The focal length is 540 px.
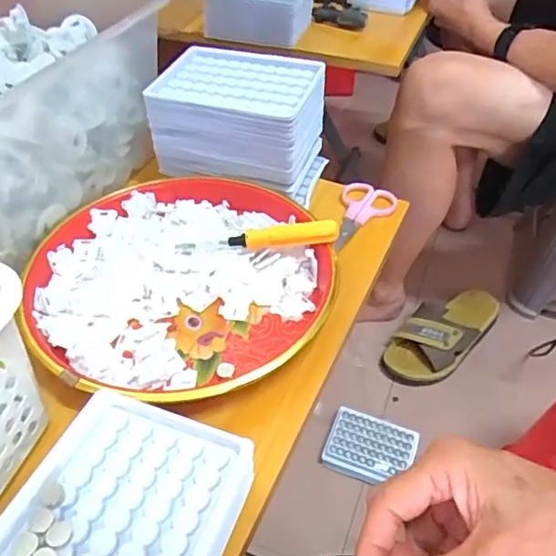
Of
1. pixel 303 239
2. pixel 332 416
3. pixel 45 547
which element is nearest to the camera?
pixel 45 547

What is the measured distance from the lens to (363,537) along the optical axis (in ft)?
0.832

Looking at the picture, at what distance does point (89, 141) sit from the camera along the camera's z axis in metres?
0.436

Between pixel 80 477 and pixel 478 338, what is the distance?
2.757 feet

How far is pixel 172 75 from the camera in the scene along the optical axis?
0.472 metres

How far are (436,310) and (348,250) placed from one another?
2.004ft

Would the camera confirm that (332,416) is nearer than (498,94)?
No

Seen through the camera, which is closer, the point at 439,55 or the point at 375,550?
the point at 375,550

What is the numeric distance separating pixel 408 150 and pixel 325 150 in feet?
1.780

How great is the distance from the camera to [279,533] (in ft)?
2.473

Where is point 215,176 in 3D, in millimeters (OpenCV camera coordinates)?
(-55, -89, 476)

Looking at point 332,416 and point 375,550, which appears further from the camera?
point 332,416

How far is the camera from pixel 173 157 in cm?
47.8

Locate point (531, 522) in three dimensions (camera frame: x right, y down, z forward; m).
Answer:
(0.105, 0.102, 0.225)

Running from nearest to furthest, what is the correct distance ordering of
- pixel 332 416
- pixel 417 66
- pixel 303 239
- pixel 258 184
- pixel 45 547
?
pixel 45 547 < pixel 303 239 < pixel 258 184 < pixel 417 66 < pixel 332 416

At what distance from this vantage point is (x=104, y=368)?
1.130 feet

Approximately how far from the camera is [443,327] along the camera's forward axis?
0.936 metres

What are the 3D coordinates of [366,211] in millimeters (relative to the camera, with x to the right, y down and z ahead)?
(79, -59, 479)

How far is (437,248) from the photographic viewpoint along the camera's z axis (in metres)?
1.190

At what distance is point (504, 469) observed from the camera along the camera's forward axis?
0.243 m

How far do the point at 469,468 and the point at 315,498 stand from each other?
59.8 cm

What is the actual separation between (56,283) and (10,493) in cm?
15.1

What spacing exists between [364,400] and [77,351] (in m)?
0.648
